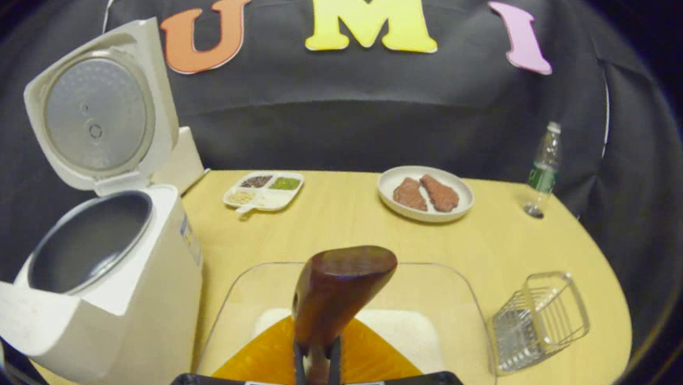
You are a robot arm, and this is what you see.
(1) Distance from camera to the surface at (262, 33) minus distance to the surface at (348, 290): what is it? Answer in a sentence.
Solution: The surface at (262, 33) is farther from the camera than the surface at (348, 290) by 19.1 in.
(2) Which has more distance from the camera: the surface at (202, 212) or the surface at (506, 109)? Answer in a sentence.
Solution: Depth comparison of the surface at (506, 109) and the surface at (202, 212): the farther is the surface at (506, 109).
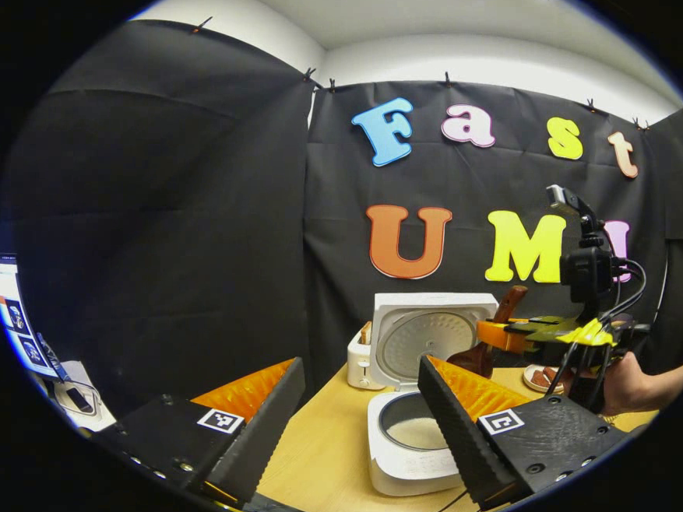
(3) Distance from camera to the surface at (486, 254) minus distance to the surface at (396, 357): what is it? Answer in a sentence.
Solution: The surface at (486, 254) is farther from the camera than the surface at (396, 357) by 14.9 in.
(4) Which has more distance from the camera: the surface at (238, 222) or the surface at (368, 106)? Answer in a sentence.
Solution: Depth comparison of the surface at (368, 106) and the surface at (238, 222): the farther is the surface at (368, 106).
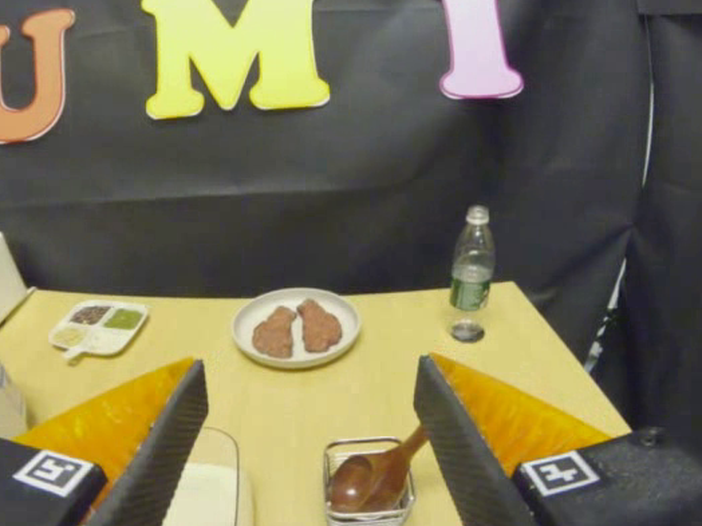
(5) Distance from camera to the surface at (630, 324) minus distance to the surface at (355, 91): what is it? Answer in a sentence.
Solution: The surface at (630, 324) is farther from the camera than the surface at (355, 91) by 7.0 in.
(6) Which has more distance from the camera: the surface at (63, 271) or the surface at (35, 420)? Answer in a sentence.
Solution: Depth comparison of the surface at (35, 420) and the surface at (63, 271): the farther is the surface at (63, 271).
